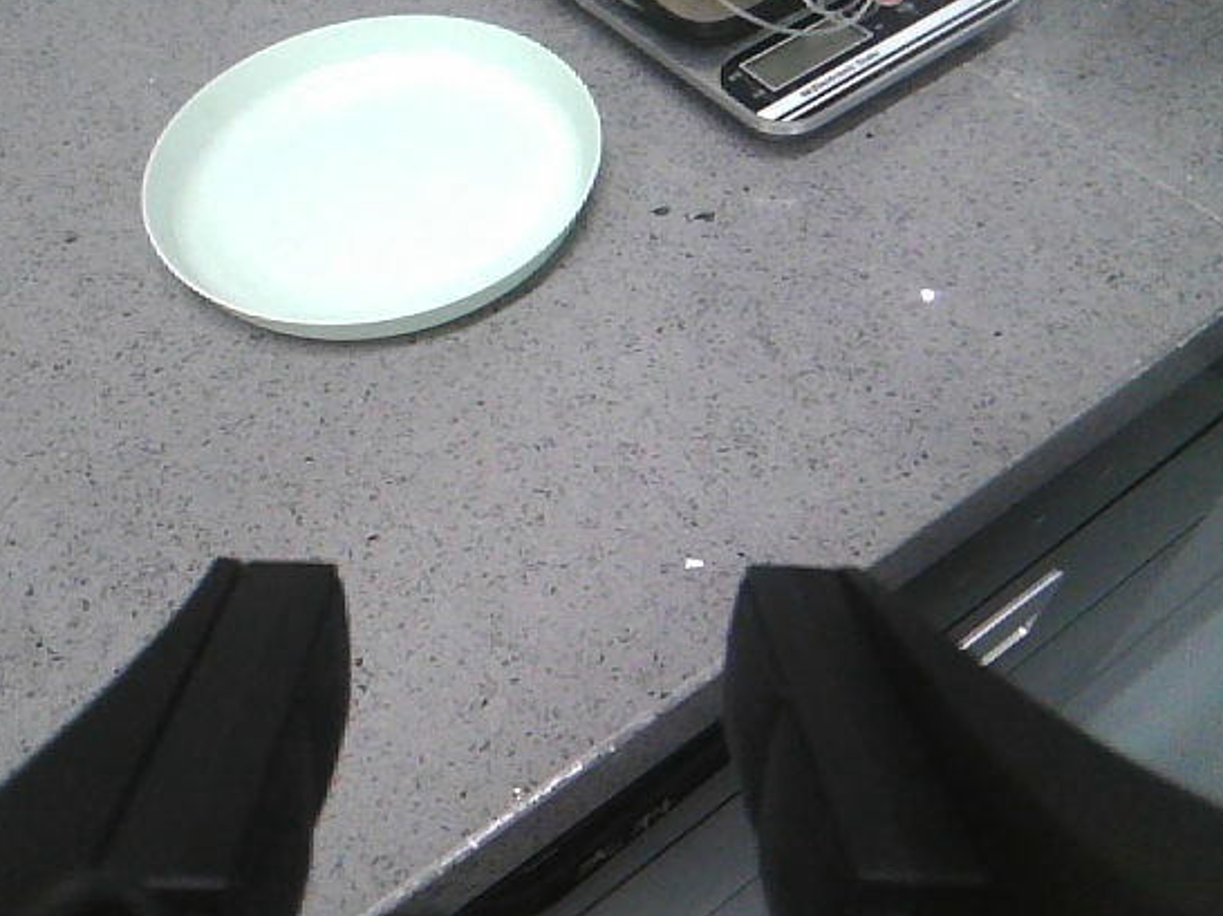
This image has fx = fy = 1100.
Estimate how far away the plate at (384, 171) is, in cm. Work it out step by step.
True size ≈ 18.0 cm
Edges: (143, 213), (601, 142)
Apparent size = √((601 − 143)² + (213 − 142)²) = 463 px
Distance = focal length × true size ÷ apparent size = 1100 × 18.0 ÷ 463 = 42.8 cm
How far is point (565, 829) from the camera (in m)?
0.323
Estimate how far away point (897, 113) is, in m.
0.455
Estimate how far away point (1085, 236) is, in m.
0.404
